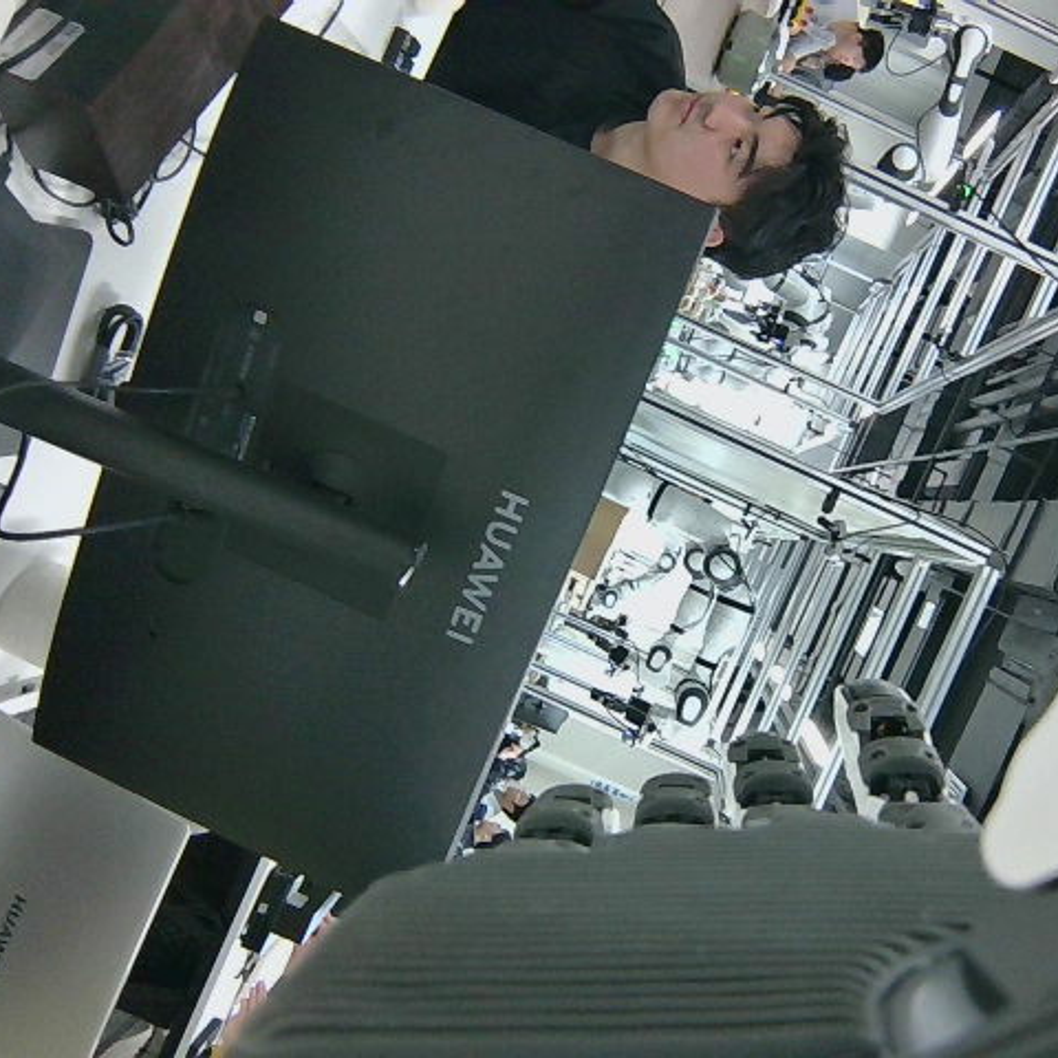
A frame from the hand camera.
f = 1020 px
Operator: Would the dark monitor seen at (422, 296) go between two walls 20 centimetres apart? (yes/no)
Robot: no
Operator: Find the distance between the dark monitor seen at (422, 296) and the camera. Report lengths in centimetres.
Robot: 64.6
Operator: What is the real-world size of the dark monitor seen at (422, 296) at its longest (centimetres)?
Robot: 52.2
